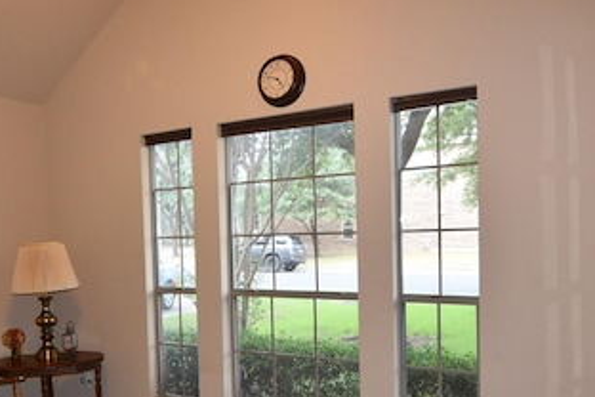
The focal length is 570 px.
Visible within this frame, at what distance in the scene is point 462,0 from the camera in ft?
9.83

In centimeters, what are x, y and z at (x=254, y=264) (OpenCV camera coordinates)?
(-29, 43, 363)

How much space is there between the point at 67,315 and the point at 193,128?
1791mm

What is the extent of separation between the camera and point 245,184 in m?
3.66

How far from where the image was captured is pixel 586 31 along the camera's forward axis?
277 centimetres

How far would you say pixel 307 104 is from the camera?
334cm

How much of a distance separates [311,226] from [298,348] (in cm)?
77

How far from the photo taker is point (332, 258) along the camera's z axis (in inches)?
133

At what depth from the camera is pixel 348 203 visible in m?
3.34

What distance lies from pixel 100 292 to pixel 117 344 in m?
0.40

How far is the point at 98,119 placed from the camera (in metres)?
4.08

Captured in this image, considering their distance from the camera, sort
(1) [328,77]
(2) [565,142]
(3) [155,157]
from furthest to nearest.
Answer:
(3) [155,157]
(1) [328,77]
(2) [565,142]

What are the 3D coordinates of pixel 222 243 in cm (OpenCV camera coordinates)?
(-50, 30, 363)

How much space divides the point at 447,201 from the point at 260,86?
1.25 metres

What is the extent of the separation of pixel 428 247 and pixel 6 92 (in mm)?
3106

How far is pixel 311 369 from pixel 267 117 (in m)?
1.55

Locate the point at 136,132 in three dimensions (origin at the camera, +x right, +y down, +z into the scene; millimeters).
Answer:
(-1130, -449, 3915)

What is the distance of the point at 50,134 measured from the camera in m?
4.30

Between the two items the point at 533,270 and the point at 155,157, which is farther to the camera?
the point at 155,157

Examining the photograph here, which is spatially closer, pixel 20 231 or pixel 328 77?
pixel 328 77

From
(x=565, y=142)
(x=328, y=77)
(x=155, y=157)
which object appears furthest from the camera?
(x=155, y=157)

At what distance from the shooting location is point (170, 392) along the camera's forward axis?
12.8ft
